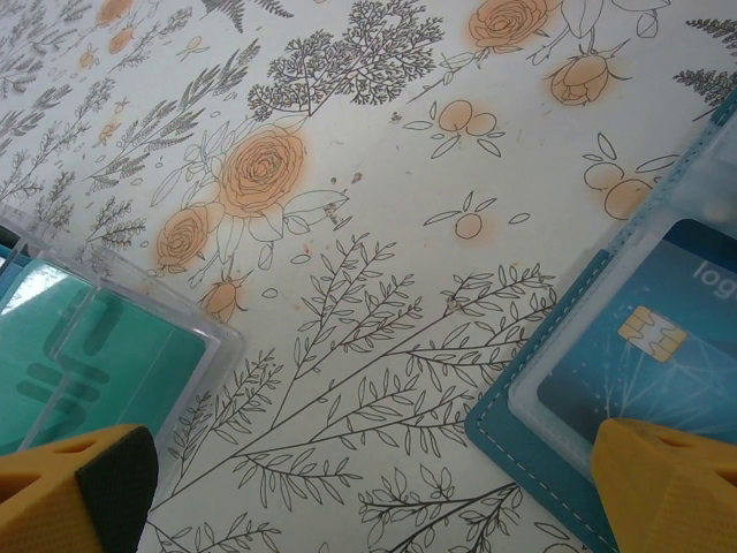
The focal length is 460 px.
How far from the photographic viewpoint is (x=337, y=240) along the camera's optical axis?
15.3cm

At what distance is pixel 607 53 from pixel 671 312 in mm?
87

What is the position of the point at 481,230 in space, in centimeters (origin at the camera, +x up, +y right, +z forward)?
(1.4, 3.5, 13.4)

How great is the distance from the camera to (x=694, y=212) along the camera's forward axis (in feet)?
0.355

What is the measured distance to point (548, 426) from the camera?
0.345 feet

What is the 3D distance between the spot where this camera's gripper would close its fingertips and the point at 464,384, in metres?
0.038

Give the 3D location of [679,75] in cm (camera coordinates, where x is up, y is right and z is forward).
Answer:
(5.7, 9.0, 12.8)

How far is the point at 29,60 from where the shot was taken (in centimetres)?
30.2

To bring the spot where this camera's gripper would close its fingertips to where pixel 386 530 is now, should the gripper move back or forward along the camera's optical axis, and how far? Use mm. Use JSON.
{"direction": "forward", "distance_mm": 22}

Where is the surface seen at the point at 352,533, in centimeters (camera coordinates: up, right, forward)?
(-6.8, -0.3, 11.8)

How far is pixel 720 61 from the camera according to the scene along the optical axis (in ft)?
0.410

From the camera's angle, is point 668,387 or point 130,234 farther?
point 130,234

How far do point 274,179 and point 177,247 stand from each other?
4.9 centimetres

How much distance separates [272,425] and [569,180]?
114 millimetres

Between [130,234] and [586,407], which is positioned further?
[130,234]

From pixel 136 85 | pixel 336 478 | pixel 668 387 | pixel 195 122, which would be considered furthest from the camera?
pixel 136 85

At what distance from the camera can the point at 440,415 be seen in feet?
0.395

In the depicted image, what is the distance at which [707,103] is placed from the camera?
122 millimetres

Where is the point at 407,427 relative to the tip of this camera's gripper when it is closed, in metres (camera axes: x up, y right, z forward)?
(-0.006, 0.010, 0.029)

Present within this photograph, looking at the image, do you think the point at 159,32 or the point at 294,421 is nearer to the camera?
the point at 294,421

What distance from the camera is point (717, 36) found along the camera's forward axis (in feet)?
0.420

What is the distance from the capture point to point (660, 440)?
7.9 centimetres

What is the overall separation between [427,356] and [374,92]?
0.337ft

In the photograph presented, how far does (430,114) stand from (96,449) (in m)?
0.136

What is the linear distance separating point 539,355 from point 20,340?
0.144 m

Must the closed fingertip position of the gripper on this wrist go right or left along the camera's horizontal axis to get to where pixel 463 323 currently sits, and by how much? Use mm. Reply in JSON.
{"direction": "right", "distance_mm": 26}

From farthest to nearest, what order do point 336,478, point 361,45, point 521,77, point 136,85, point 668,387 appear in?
1. point 136,85
2. point 361,45
3. point 521,77
4. point 336,478
5. point 668,387
